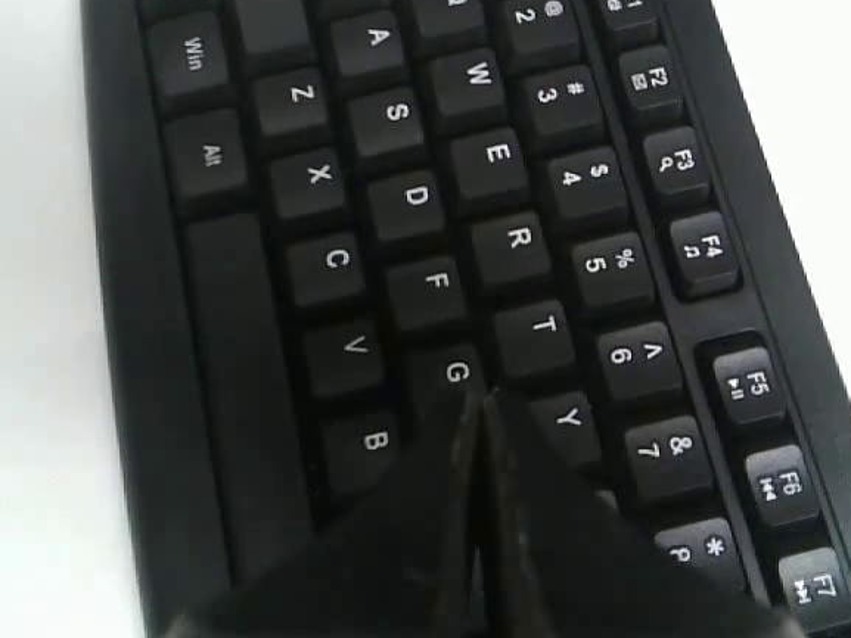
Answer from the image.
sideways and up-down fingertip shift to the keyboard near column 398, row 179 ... 0.6 inches to the left, then 1.6 inches up
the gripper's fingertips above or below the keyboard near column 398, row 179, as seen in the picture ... below
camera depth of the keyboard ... 6.0 inches
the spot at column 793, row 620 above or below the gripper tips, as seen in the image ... below
